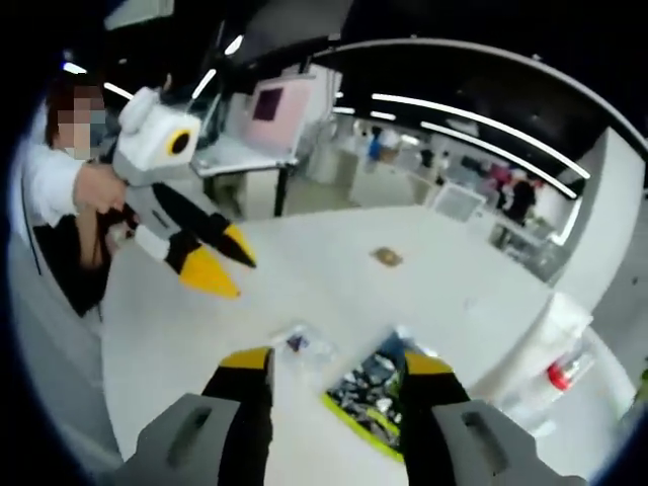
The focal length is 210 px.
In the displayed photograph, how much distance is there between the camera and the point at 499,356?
0.26 metres

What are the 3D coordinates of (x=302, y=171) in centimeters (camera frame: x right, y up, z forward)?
(-61.3, 145.2, 362.4)

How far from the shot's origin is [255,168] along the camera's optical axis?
454mm

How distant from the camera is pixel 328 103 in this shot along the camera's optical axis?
3403mm

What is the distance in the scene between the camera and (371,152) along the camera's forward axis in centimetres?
261.1

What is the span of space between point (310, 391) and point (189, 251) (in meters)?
0.18

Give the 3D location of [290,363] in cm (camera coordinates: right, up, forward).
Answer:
(-5.2, -12.4, 21.3)

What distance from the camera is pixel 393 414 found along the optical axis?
174 millimetres

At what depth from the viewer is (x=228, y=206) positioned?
1.91 metres

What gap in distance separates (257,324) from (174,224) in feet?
0.53

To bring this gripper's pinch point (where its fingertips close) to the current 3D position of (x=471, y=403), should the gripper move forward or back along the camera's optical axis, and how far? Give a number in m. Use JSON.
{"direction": "back", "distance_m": 0.075}

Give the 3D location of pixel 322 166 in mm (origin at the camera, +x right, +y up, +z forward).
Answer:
(-229, 1411, 3318)

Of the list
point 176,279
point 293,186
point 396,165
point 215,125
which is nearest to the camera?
point 176,279

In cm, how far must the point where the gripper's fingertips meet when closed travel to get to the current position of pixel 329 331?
14.8

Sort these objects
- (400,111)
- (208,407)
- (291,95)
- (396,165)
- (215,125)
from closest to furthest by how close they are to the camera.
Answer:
(208,407) → (291,95) → (215,125) → (396,165) → (400,111)

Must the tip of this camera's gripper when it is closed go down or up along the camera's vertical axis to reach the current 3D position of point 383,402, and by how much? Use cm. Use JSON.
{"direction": "down", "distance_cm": 10.6}

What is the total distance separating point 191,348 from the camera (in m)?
0.19

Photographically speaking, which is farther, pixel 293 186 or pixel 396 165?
pixel 293 186

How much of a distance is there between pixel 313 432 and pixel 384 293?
0.837 feet

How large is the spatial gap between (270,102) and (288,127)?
153 mm

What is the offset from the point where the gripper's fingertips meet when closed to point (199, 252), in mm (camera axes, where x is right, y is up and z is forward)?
(-120, 55, 18)

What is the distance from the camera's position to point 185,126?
0.402 ft

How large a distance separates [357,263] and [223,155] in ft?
1.44

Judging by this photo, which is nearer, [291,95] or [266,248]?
[266,248]

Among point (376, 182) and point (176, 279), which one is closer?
point (176, 279)

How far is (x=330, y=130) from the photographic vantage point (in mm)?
3383

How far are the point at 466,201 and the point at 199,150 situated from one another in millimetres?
1731
